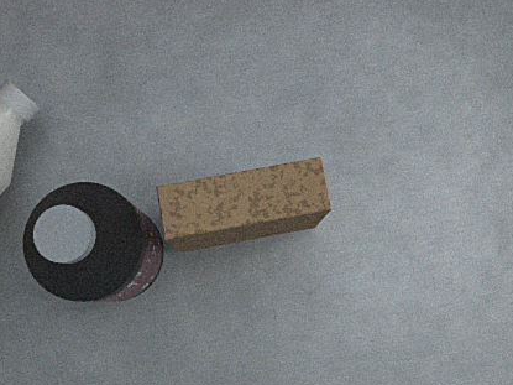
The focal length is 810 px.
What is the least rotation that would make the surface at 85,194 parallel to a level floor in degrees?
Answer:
58
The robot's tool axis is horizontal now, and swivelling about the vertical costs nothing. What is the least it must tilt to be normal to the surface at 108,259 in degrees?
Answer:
32
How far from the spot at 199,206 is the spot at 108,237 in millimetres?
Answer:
57
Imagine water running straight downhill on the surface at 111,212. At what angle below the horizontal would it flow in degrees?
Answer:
58
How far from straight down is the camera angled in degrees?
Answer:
8
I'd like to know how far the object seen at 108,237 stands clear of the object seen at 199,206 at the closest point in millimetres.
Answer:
12
